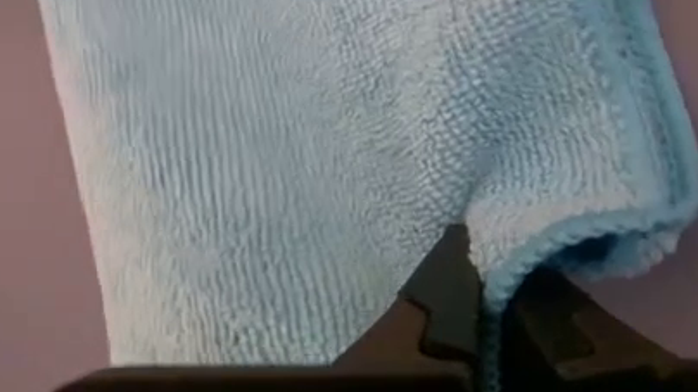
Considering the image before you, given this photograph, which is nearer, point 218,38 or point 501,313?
point 501,313

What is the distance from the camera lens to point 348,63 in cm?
13.7

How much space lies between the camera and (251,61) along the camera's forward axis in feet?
0.500

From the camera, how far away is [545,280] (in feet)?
0.256

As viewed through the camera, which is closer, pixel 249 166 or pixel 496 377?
pixel 496 377

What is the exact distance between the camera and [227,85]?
6.11 inches

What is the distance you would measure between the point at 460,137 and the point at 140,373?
9.1 cm

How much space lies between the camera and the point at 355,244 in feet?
0.445

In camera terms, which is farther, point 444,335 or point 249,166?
point 249,166

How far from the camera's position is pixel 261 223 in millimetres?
147

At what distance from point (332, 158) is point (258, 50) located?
0.038 m

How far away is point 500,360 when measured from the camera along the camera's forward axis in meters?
0.082

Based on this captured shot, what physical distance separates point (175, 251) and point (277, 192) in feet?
0.109

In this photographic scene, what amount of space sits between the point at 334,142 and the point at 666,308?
0.288 ft

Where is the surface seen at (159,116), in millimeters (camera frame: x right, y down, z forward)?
(-53, -23, 163)

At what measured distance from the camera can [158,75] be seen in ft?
0.542

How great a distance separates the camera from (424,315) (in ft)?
0.227

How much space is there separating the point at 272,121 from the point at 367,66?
0.101 feet

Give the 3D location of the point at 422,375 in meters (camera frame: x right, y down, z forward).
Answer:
(0.005, 0.011, 0.036)

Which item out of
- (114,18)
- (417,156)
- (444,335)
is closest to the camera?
(444,335)

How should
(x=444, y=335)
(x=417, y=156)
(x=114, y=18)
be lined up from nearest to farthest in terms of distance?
1. (x=444, y=335)
2. (x=417, y=156)
3. (x=114, y=18)

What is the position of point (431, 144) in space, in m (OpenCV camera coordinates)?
(0.018, -0.011, 0.122)

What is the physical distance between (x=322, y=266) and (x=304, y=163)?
0.086 feet
